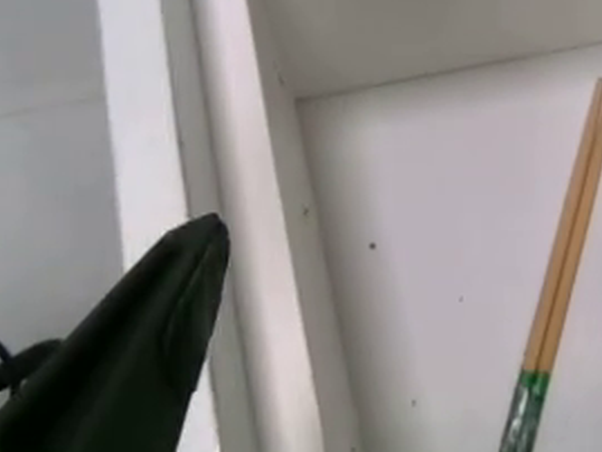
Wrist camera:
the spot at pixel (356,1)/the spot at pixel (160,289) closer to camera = spot at pixel (160,289)
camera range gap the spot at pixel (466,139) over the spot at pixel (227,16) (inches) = 4
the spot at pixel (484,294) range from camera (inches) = 13
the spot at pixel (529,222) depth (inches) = 13
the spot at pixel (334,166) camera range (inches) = 15
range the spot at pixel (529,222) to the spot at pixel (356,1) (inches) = 5
